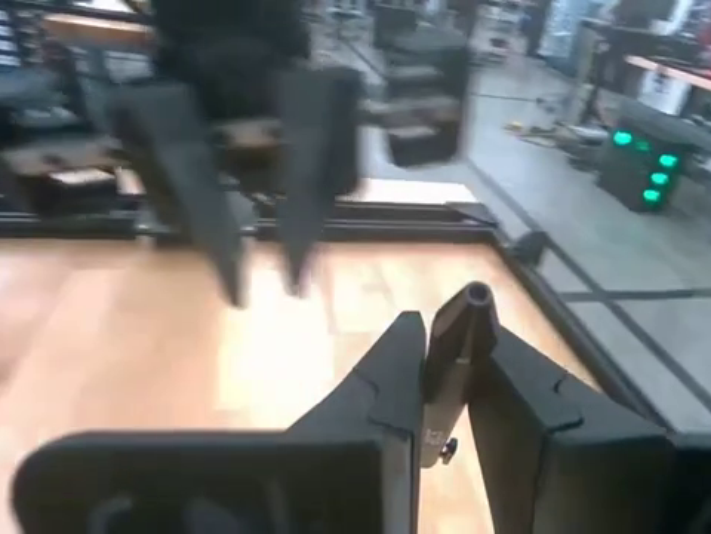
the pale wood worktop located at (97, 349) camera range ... 0.406 m
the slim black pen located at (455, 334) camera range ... 0.084 m
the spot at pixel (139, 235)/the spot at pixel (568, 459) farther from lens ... the spot at pixel (139, 235)
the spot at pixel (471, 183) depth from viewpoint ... 3.000 m
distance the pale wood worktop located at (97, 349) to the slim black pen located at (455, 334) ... 0.398 m
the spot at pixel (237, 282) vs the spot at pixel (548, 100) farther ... the spot at pixel (548, 100)
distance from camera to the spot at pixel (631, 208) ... 2.930 m
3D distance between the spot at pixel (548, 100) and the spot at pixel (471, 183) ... 2.273 m
